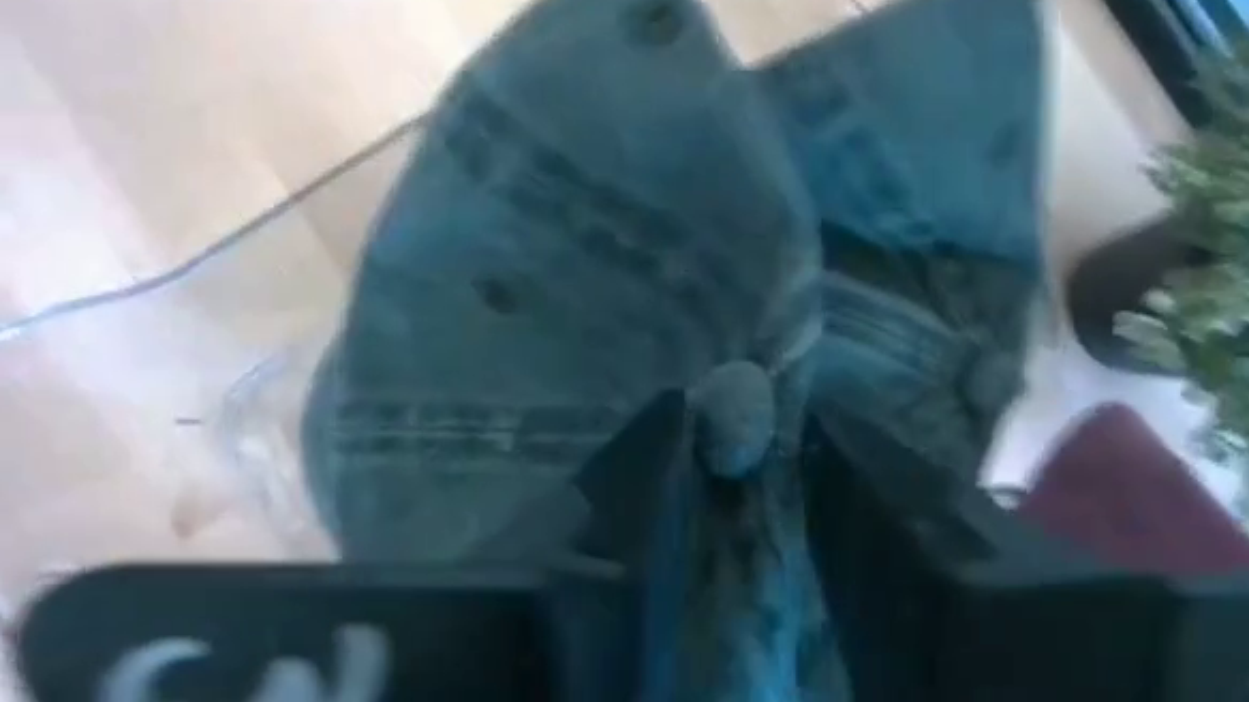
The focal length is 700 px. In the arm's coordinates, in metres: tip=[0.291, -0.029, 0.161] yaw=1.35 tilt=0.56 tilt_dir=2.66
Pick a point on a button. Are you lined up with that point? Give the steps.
Button: at (732, 416)
Going straight down, the gripper lands at: (753, 437)
Offset right in the image ~ -0.006 m
Offset up in the image ~ 0.003 m
Image right, in the arm's axes = (cos(yaw), sin(yaw)) = (cos(1.35), sin(1.35)) = (0.219, 0.976)
Image up, in the arm's axes = (-sin(yaw), cos(yaw)) = (-0.976, 0.219)
Move = offset right * image right + offset up * image up = -0.006 * (0.219, 0.976) + 0.003 * (-0.976, 0.219) = (-0.004, -0.005) m
Goal = tip + move = (0.291, -0.029) + (-0.004, -0.005) = (0.287, -0.034) m
Distance to move = sqrt((-0.004)**2 + (-0.005)**2) = 0.006 m
Lined up (within 0.02 m)? 0.006 < 0.02, so yes
